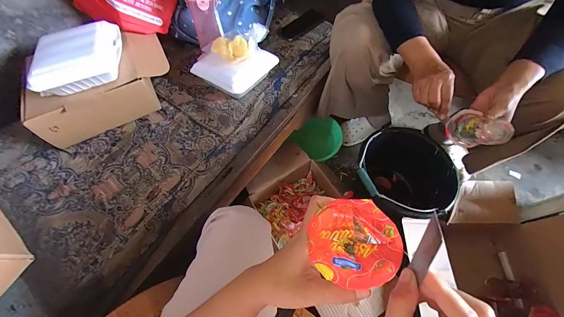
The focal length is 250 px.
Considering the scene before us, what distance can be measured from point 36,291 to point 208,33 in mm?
708

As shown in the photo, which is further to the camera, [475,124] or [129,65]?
[129,65]

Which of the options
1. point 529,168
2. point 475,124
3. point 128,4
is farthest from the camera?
point 529,168

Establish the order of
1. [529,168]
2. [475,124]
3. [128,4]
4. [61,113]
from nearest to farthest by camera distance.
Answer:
[475,124] → [61,113] → [128,4] → [529,168]

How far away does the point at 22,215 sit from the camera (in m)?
0.519

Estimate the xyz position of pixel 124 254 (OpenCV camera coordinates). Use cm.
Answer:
(-31.9, 19.5, 50.4)

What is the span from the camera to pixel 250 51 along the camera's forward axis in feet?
2.089

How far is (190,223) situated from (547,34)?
34.93 inches

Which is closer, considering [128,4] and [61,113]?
[61,113]

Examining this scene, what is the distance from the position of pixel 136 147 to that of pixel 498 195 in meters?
0.983

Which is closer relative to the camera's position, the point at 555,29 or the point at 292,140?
the point at 555,29

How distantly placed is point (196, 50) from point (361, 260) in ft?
2.663

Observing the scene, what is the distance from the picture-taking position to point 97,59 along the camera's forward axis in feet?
1.846

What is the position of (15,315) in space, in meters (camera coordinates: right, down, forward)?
(-0.378, 0.223, 0.354)

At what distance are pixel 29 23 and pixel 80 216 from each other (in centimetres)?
52.8

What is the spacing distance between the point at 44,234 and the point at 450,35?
1106mm

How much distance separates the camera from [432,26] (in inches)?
26.50

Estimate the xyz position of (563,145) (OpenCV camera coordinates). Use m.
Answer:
(1.092, -0.051, 0.967)

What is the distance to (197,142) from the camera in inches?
24.17

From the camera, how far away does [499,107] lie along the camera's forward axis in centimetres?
48.3

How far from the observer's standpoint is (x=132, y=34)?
2.279 feet

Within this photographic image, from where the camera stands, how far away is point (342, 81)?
2.397 feet

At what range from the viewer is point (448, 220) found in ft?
2.287
